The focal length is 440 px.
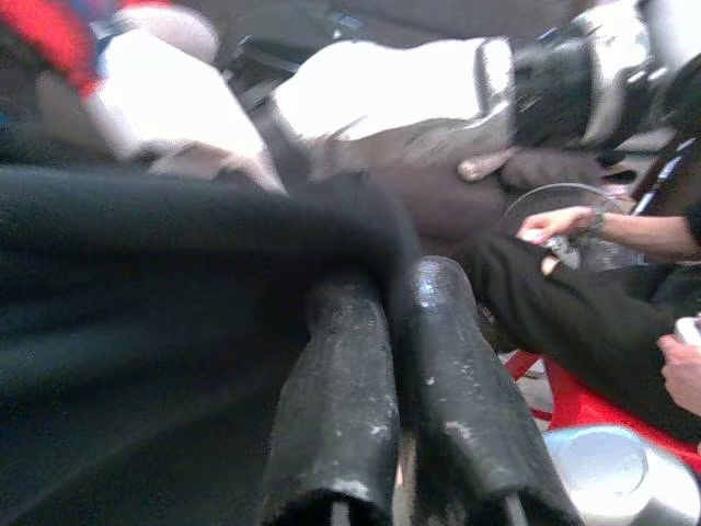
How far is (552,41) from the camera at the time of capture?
0.230 m

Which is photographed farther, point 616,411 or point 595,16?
point 616,411

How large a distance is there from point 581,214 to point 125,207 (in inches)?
37.00

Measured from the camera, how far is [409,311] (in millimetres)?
74

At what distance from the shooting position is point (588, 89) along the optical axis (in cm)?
22.4

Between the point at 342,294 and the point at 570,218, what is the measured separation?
35.54 inches

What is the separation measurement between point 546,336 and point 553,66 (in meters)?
0.566

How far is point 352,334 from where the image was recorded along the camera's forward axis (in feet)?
0.220

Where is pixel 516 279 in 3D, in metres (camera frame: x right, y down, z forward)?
(0.278, 0.023, 0.732)

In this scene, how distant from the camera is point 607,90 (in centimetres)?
21.8

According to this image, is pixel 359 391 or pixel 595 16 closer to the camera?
pixel 359 391

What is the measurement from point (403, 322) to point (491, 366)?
0.016 meters

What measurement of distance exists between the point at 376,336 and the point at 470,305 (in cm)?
2.2

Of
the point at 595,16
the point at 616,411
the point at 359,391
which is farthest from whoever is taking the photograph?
the point at 616,411

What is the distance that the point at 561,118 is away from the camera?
9.12 inches

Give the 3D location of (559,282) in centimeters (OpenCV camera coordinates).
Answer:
(33.4, 2.5, 69.8)

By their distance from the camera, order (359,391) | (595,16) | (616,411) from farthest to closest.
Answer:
(616,411) > (595,16) > (359,391)

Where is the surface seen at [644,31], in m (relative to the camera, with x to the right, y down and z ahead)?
(0.146, -0.117, 0.215)

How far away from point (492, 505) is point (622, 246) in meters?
0.973

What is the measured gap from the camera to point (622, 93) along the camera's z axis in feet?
0.719

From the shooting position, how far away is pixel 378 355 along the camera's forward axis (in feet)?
0.210

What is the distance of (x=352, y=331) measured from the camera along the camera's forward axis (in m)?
0.068
